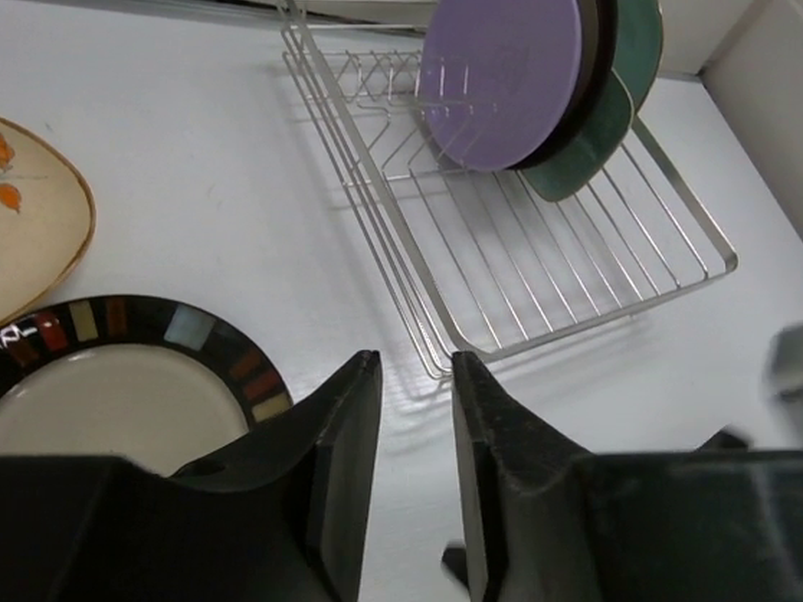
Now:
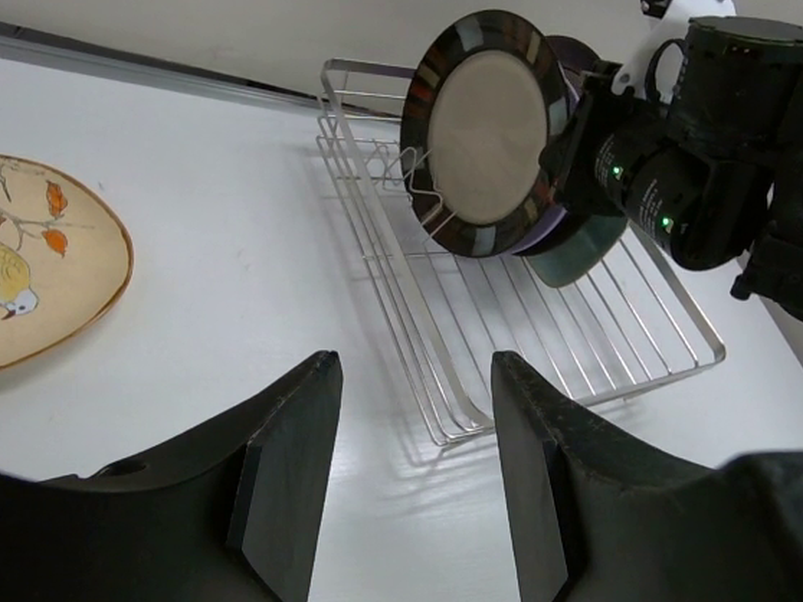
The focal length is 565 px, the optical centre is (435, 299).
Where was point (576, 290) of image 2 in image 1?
[575, 202]
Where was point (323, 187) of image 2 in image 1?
[295, 111]
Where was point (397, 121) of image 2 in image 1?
[370, 28]
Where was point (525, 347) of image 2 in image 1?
[523, 268]
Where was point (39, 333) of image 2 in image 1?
[1, 297]
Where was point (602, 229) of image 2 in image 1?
[602, 134]
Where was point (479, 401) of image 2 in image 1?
[473, 332]
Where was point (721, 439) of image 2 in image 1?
[731, 347]
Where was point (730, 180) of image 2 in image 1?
moved
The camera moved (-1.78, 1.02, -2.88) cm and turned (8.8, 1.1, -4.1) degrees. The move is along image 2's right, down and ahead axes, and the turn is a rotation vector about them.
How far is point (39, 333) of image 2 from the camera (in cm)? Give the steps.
Match in image 1: (1, 297)
Lens distortion: small
Without the rotation = (1, 297) rotated by (-8.8, -1.1, 4.1) degrees = (-22, 353)
Disparity in x = -22 - 39 = -61 px
Pixels from centre = -22 - 435 = -457 px
Depth = (focal length × move right - pixels from centre × move ahead) / disparity = (565 × (-1.78) - (-457) × (-2.88)) / (-61) = (-1005.7 - 1316.16) / (-61) = -2321.86 / (-61) = 38.1 cm
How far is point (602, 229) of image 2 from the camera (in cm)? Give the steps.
Match in image 1: (602, 134)
Lens distortion: small
Without the rotation = (602, 134) rotated by (-8.8, -1.1, 4.1) degrees = (593, 237)
Disparity in x = 593 - 602 = -9 px, too small to triangulate
Depth ≈ 52.8 cm
